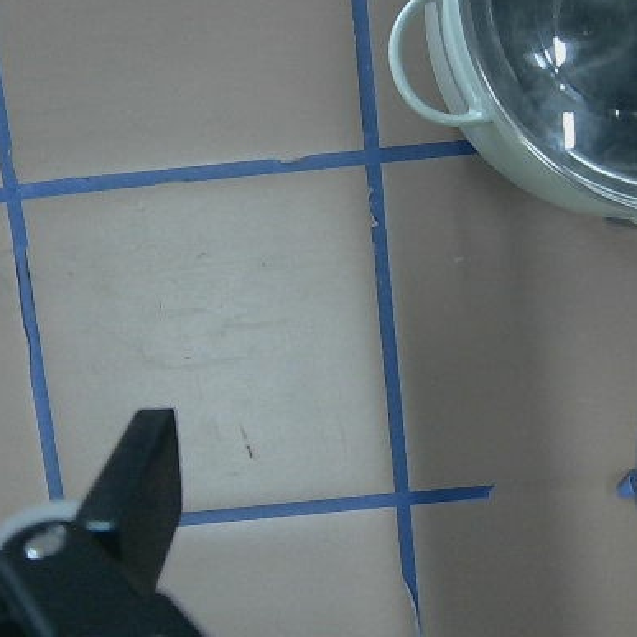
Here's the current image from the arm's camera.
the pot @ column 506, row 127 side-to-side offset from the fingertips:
right: 55 millimetres
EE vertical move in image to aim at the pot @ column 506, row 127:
up
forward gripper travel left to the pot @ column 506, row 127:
215 millimetres
